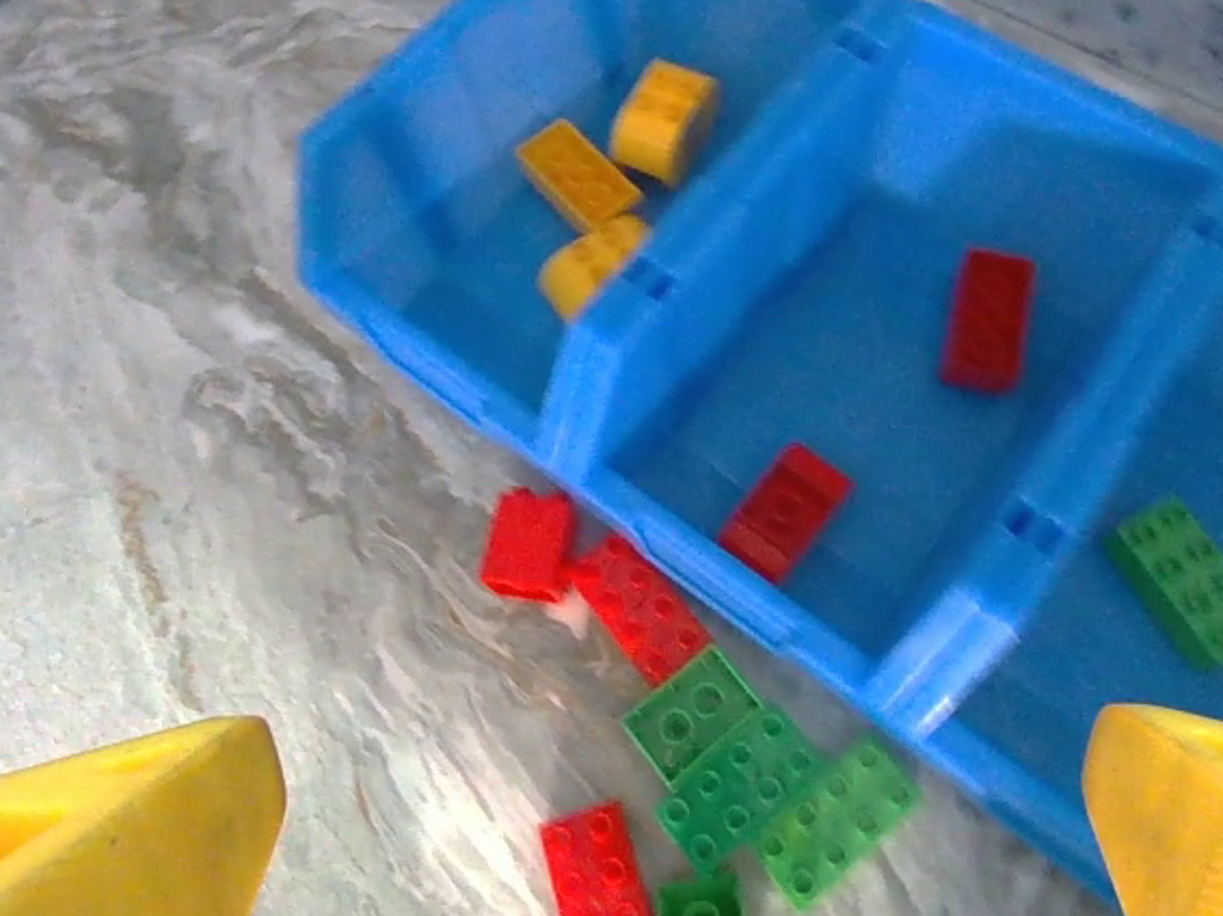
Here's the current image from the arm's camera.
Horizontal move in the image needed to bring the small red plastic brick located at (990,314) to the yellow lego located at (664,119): left.
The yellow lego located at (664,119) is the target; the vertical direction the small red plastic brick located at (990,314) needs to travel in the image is up.
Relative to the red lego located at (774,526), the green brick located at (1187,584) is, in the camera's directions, 17 cm to the right, 2 cm down and 1 cm back.
